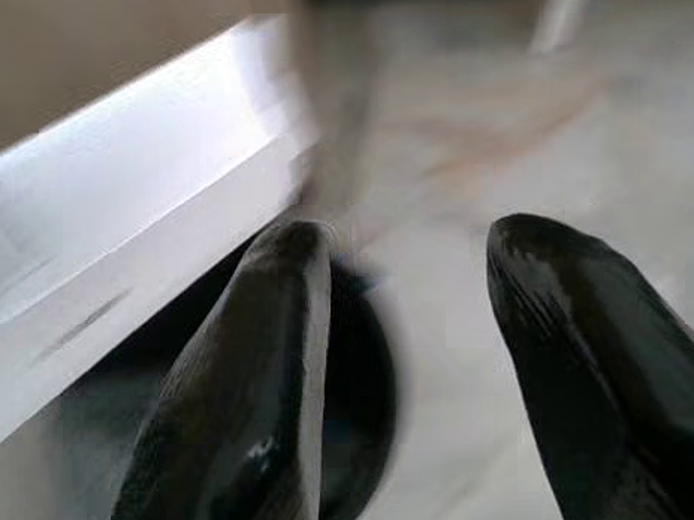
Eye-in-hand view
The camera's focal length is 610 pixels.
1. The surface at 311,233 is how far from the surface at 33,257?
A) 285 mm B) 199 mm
B
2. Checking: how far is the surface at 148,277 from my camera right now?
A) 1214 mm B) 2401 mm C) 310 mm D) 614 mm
C
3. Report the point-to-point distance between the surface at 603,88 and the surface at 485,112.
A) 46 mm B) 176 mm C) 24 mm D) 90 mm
B
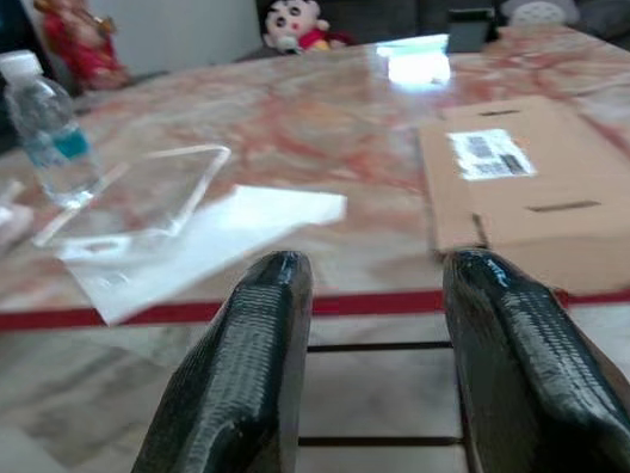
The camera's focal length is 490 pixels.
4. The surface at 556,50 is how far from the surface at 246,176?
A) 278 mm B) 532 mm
B
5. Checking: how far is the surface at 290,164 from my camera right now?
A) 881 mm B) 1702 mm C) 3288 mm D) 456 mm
D
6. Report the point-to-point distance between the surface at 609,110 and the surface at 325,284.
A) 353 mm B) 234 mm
A
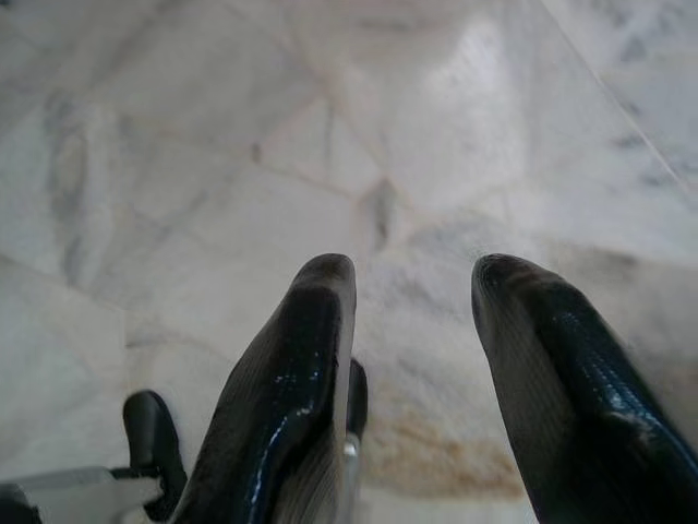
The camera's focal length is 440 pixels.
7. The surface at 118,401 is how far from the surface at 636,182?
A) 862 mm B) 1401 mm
A
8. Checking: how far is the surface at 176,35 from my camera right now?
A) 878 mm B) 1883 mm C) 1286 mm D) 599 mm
A
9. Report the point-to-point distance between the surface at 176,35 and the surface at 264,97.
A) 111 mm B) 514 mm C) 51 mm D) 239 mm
D
